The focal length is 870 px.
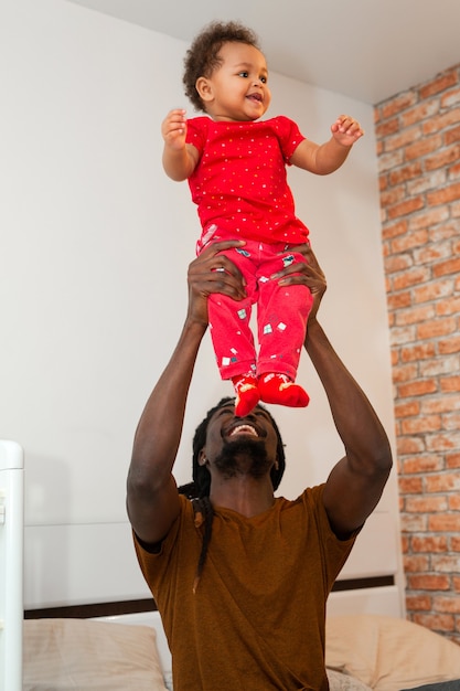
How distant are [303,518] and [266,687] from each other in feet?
1.29

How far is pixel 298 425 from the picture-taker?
3395 mm

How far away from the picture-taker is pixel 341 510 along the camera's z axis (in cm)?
201

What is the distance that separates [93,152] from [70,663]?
1.68 m

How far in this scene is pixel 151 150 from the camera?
3.18m

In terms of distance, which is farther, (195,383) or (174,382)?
(195,383)

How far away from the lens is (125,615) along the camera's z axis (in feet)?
9.20

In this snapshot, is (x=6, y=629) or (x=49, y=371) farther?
(x=49, y=371)

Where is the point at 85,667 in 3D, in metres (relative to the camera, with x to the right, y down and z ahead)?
(-0.40, 0.88, 2.39)

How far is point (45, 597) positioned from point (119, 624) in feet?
0.78

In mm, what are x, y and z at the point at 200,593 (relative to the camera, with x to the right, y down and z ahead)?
(-65, 537, 1896)

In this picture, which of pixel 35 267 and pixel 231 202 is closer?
pixel 231 202

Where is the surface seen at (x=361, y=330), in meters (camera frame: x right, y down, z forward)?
(0.56, -0.06, 3.70)

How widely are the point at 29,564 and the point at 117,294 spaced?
3.10ft

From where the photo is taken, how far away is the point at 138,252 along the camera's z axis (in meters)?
3.10

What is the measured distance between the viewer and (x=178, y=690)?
1.88m

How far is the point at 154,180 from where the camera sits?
10.4 ft

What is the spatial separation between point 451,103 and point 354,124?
73.1 inches

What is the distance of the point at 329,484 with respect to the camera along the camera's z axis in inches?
80.6

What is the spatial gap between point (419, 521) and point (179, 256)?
4.76ft

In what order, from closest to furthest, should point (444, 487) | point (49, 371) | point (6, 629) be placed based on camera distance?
point (6, 629) < point (49, 371) < point (444, 487)

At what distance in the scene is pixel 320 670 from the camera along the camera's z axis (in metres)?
1.89

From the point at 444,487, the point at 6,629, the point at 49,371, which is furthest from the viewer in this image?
the point at 444,487
